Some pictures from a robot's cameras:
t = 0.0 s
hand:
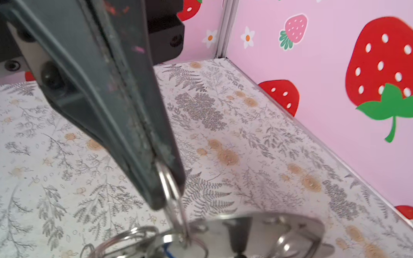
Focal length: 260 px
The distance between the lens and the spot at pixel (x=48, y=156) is forty-six centimetres.
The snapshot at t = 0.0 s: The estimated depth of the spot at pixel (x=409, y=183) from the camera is fifty-three centimetres.
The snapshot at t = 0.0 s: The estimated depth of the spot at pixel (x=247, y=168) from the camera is fifty-four centimetres.
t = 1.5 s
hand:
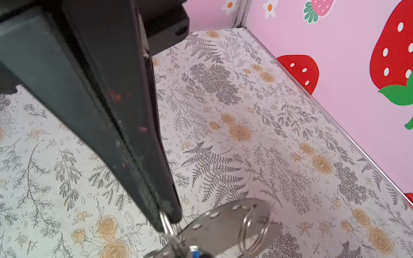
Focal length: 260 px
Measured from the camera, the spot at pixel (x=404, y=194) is fifty-six centimetres away.
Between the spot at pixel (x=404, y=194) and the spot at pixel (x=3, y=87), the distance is sixty-eight centimetres.
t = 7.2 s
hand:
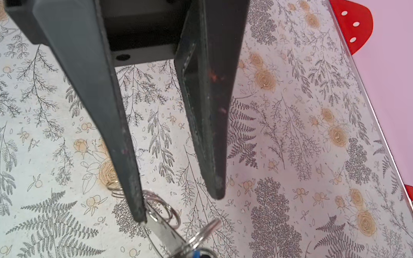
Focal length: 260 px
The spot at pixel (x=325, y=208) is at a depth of forty-five centimetres.
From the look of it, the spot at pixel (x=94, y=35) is eight centimetres from the camera.
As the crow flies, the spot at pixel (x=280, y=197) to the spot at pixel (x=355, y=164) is eighteen centimetres.
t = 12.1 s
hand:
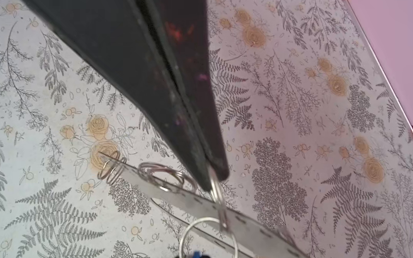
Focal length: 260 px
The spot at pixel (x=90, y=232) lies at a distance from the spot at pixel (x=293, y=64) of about forty-one centimetres.
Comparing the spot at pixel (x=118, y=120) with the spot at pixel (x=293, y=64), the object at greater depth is the spot at pixel (x=293, y=64).
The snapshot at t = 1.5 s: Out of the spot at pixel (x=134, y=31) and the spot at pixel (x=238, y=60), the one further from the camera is the spot at pixel (x=238, y=60).
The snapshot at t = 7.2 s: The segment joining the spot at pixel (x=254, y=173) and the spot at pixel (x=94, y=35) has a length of thirty-seven centimetres.
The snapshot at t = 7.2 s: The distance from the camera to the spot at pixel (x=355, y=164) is fifty centimetres.
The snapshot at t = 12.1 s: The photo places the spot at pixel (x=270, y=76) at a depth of forty-five centimetres.
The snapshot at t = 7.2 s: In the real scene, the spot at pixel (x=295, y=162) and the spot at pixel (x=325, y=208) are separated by nine centimetres, point to point.
